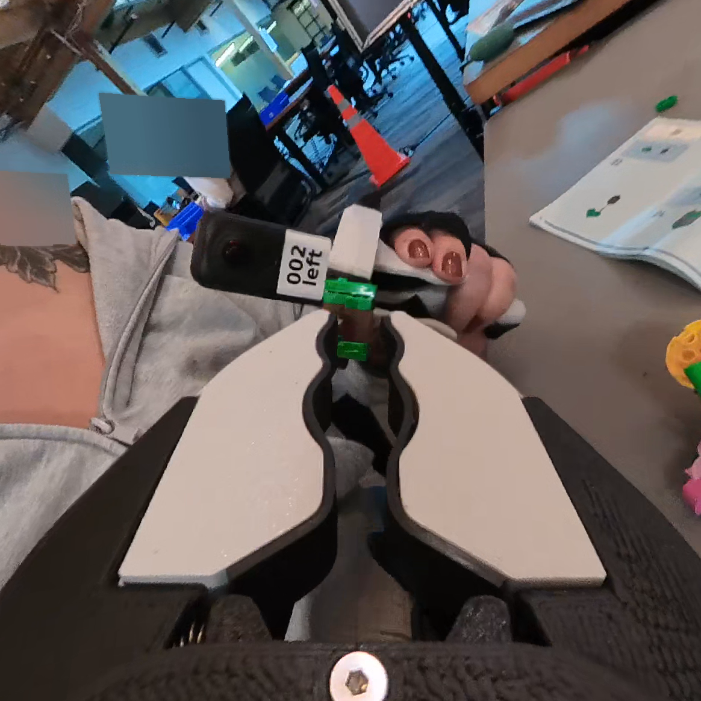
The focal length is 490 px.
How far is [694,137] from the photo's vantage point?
0.34 metres

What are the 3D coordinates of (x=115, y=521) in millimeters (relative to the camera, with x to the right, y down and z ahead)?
(-34, 25, 72)

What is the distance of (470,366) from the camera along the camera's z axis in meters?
0.10

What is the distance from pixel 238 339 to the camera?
343 millimetres

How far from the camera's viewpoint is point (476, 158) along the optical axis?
259.8 centimetres

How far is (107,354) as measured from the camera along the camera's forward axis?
287 millimetres

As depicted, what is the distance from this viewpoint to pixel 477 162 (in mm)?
2543

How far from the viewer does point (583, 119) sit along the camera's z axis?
47.0 centimetres

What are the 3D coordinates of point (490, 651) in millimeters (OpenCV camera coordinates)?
(15, 32, 52)

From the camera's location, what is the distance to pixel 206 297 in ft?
1.12

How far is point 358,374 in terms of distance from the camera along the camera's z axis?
0.39 meters

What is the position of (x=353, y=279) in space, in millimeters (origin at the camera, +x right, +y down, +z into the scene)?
(1, -25, 166)
